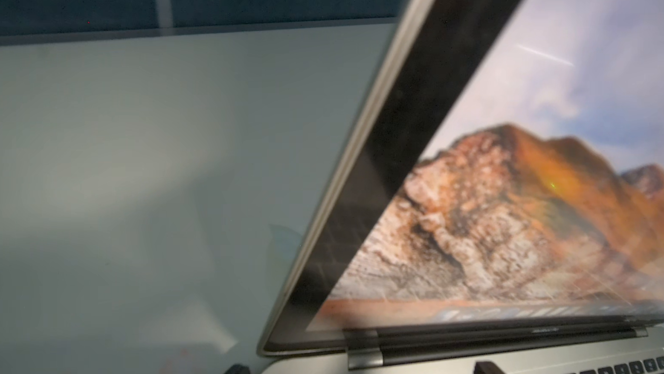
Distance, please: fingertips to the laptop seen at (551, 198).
7.4 centimetres

